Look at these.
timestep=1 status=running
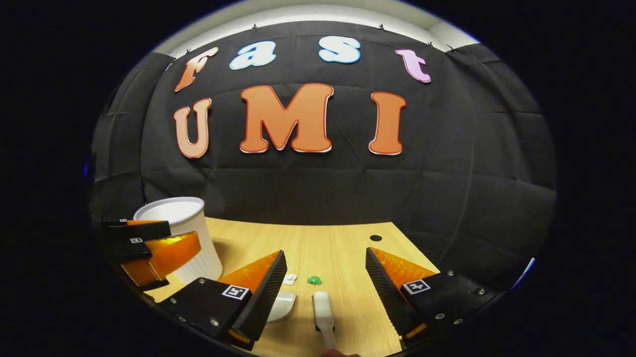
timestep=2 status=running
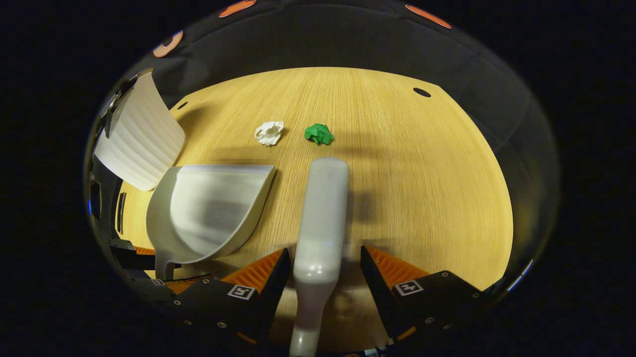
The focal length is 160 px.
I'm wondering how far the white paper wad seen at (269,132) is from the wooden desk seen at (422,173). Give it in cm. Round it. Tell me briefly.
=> Best guess: 22 centimeters.
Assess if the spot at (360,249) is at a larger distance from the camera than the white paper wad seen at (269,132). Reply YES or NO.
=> NO
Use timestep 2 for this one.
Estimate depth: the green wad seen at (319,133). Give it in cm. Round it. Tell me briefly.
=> Estimated at 20 centimeters.
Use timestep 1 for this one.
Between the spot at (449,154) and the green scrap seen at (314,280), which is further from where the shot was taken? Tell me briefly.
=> That's the spot at (449,154).
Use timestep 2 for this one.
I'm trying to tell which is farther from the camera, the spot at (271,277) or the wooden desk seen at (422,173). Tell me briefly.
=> That's the wooden desk seen at (422,173).
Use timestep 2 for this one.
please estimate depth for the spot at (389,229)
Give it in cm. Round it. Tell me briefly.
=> Maybe 15 centimeters.
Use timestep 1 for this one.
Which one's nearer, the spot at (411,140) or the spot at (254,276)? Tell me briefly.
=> The spot at (254,276) is closest.
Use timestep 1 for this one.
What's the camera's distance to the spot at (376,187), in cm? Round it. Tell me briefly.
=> The camera is 59 centimeters from the spot at (376,187).
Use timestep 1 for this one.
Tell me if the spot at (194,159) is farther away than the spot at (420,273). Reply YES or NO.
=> YES
